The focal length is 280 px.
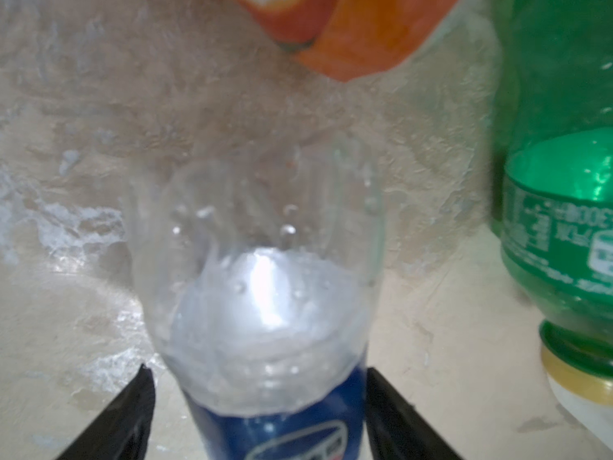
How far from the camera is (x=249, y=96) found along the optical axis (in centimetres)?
8.9

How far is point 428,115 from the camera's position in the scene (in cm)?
11.3

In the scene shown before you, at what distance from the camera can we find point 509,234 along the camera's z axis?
123mm

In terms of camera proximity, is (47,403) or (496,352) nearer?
(47,403)

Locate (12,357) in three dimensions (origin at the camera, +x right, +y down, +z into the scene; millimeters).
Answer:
(-115, 48, 90)

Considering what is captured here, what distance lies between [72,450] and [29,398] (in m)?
0.08

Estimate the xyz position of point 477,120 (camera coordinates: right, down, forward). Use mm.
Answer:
(65, -40, 120)

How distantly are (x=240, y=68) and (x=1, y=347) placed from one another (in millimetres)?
132

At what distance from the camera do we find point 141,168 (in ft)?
0.28

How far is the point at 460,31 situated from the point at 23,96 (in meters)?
0.14

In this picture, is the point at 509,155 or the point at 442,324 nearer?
the point at 509,155

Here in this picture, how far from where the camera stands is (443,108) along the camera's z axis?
11.4cm

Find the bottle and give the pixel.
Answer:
(263, 284)

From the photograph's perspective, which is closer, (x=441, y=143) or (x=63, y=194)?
(x=63, y=194)

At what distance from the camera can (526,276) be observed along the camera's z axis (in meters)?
0.12

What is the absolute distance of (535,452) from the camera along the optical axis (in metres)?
0.23

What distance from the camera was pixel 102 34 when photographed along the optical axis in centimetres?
6.9

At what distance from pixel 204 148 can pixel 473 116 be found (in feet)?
0.34
